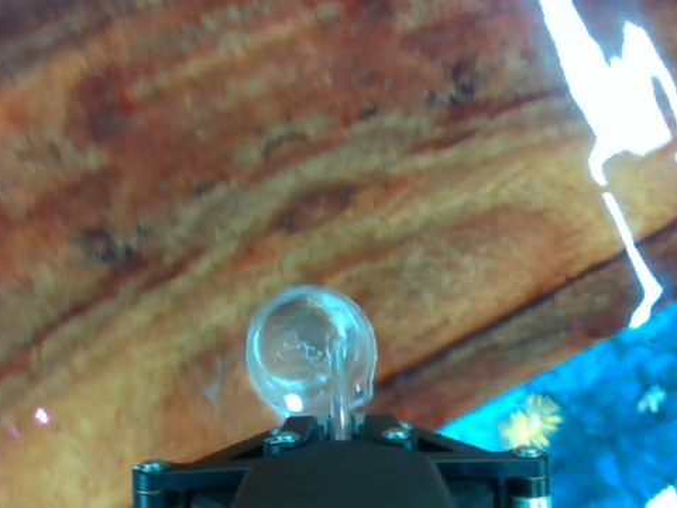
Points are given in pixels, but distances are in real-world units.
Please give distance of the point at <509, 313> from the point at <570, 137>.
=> Estimated: 16.4 centimetres.
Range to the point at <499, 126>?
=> About 55.3 centimetres.
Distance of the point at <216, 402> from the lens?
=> Close to 51.5 centimetres.
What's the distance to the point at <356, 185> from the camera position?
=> 53.4 centimetres from the camera.
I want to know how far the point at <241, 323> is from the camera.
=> Close to 52.0 centimetres.
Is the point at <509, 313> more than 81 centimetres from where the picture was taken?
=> No.
